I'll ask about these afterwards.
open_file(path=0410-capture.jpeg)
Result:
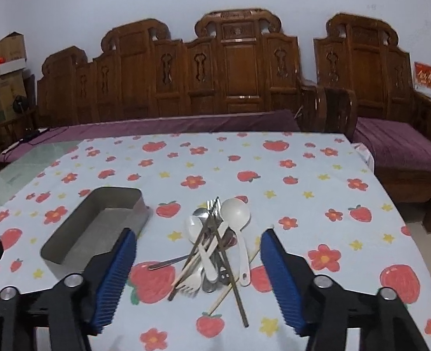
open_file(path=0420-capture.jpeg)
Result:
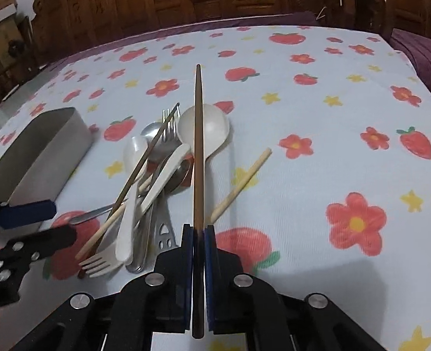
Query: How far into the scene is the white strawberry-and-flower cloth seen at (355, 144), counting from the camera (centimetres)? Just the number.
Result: 21.9
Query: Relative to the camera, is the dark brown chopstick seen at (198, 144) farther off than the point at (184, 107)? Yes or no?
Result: No
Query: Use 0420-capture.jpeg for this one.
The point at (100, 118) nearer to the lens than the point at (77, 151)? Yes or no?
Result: No
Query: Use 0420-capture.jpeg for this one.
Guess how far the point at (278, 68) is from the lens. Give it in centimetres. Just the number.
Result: 34.4
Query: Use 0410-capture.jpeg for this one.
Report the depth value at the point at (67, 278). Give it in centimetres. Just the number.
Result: 6.8
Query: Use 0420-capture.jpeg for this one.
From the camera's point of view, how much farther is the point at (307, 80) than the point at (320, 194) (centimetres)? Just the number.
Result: 11.8
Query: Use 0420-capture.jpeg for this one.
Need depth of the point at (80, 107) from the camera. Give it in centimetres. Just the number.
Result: 39.7
